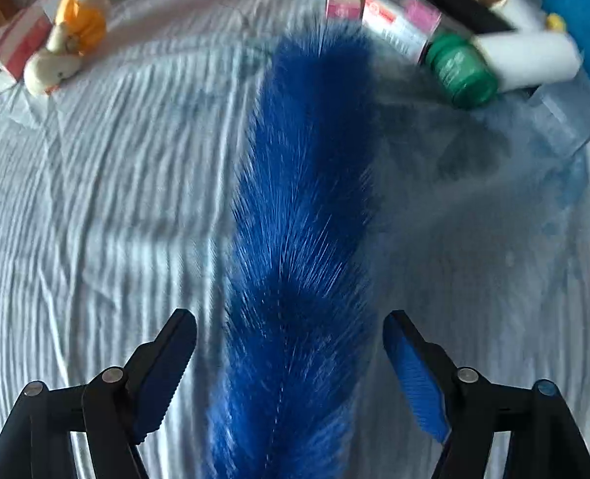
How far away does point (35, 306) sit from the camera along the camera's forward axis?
0.13 meters

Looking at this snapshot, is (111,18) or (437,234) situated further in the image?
(111,18)

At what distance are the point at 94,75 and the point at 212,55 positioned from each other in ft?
0.36

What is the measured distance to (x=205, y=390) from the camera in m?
0.13

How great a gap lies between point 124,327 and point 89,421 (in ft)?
0.30

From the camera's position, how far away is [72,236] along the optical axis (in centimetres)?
14.7

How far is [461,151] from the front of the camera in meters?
0.17

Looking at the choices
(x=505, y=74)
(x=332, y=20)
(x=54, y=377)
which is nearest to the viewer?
(x=54, y=377)

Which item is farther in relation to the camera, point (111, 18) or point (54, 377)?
point (111, 18)

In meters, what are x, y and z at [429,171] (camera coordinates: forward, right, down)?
(0.162, 0.079, -0.040)

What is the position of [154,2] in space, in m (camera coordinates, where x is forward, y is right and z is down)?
(0.225, -0.151, -0.256)

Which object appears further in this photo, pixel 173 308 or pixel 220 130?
pixel 220 130

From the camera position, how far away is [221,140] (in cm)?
16.6

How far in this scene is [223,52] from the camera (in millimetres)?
191

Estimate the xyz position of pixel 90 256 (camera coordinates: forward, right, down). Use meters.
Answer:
(0.144, -0.116, 0.010)

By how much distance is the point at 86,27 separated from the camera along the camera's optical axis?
0.17m

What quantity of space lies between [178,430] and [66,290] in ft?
0.33

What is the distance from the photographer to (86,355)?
0.13 metres

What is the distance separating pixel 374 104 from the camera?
17.6 cm

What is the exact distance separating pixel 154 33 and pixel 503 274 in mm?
327

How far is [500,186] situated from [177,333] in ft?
0.65

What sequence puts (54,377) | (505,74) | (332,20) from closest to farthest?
1. (54,377)
2. (505,74)
3. (332,20)

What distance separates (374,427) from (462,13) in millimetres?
296
